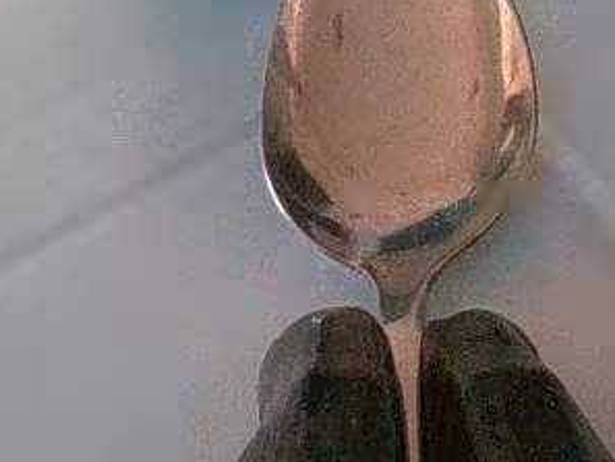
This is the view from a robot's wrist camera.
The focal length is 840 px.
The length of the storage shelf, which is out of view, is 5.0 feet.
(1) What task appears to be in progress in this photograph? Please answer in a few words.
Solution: Gripping or holding a spoon
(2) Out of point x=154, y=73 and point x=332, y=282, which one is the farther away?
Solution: Point x=154, y=73
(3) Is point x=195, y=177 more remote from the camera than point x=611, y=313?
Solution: Yep
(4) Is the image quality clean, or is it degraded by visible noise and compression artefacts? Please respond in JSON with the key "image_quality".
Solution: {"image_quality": "degraded by visible noise and compression artefacts"}
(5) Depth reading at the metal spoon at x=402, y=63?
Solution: 124mm
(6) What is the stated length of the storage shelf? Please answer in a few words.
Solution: 5.0 feet
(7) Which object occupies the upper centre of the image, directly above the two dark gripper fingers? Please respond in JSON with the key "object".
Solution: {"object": "metal spoon"}
